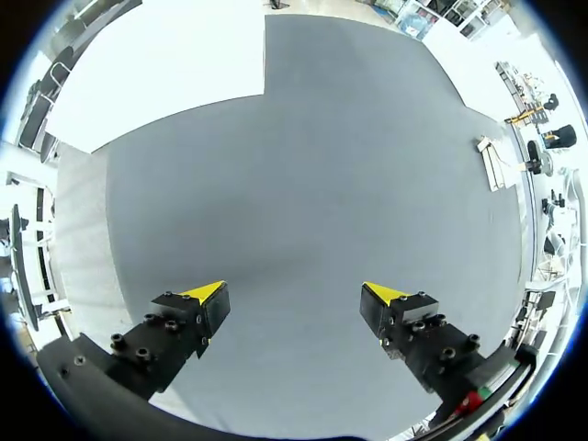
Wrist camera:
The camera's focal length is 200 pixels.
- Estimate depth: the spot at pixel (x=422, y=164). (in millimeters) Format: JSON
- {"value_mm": 288}
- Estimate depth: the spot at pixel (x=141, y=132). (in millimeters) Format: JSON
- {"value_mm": 231}
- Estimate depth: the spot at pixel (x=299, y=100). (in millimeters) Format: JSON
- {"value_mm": 267}
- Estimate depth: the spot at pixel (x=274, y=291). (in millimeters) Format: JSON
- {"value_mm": 242}
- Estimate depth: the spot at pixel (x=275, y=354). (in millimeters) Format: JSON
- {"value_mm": 235}
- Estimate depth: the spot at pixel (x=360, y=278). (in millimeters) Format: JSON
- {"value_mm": 258}
